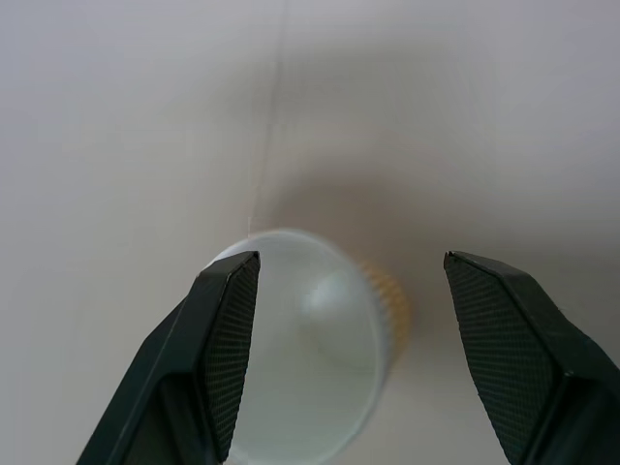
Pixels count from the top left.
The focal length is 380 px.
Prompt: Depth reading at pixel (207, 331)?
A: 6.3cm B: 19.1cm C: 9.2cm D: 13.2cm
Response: A: 6.3cm

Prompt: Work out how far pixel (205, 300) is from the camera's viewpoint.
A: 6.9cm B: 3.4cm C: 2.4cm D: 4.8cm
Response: A: 6.9cm

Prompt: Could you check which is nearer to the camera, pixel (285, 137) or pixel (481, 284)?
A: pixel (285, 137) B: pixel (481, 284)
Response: B: pixel (481, 284)

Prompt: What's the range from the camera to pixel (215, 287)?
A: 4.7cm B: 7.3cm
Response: B: 7.3cm

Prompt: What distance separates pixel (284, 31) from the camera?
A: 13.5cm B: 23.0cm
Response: B: 23.0cm

